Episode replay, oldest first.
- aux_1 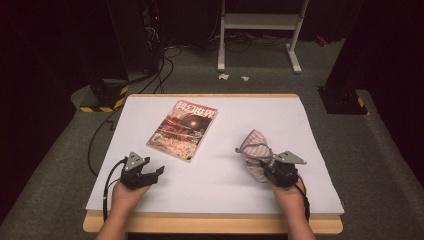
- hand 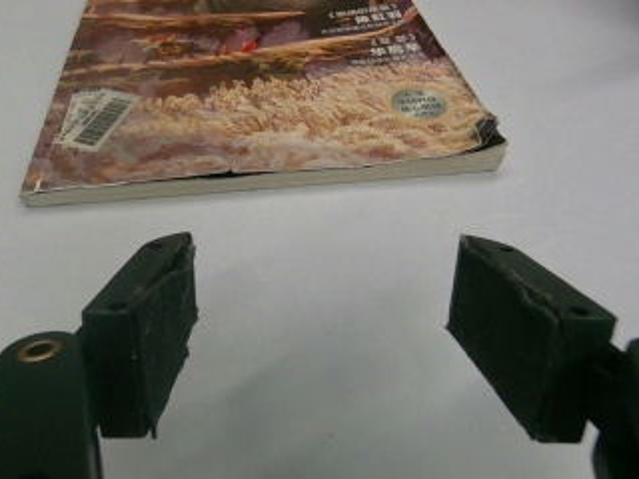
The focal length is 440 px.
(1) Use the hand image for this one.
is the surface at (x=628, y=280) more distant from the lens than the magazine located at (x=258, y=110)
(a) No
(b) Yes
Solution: (a) No
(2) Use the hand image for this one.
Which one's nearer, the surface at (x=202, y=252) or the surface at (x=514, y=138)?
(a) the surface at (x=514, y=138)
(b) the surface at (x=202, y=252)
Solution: (b) the surface at (x=202, y=252)
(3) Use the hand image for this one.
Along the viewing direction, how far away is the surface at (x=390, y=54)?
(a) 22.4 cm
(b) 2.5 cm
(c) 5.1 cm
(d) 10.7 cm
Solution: (a) 22.4 cm
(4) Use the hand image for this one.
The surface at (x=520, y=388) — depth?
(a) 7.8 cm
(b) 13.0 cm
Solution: (a) 7.8 cm
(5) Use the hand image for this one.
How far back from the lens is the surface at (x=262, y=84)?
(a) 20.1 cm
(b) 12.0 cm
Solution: (a) 20.1 cm
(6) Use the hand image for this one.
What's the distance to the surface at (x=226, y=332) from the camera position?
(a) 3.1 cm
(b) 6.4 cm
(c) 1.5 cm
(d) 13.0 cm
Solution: (d) 13.0 cm
